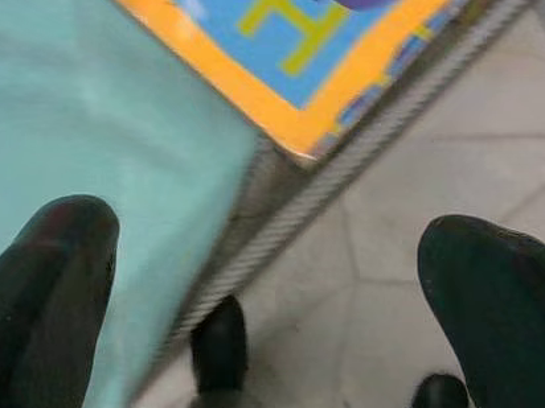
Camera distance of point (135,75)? 205 mm
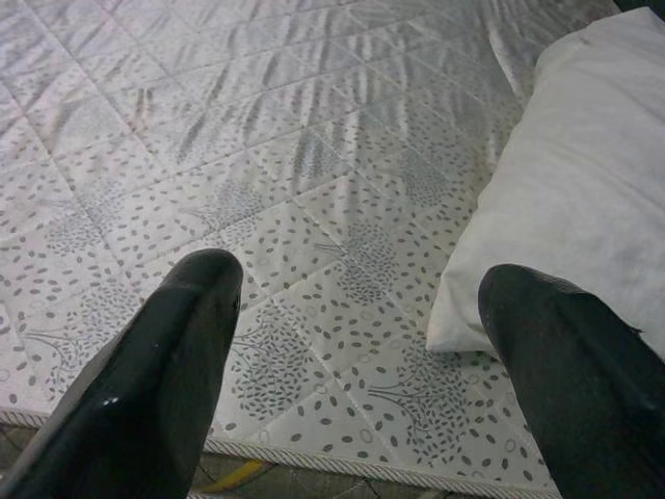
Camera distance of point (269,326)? 404 mm
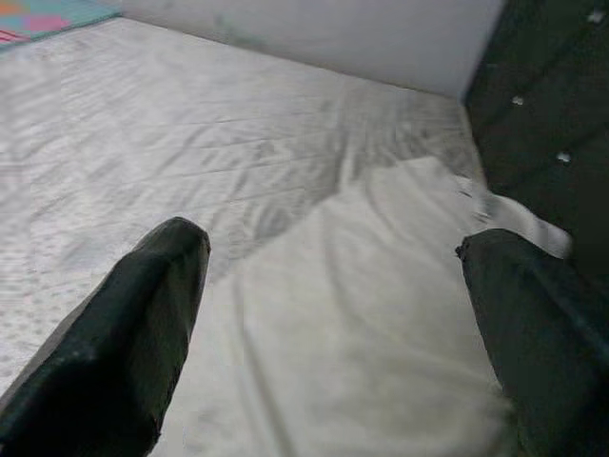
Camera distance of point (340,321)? 339 mm
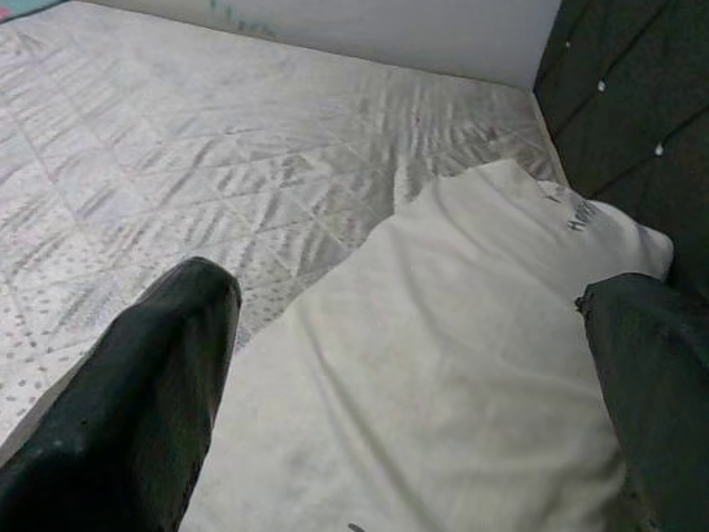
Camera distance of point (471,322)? 426 mm
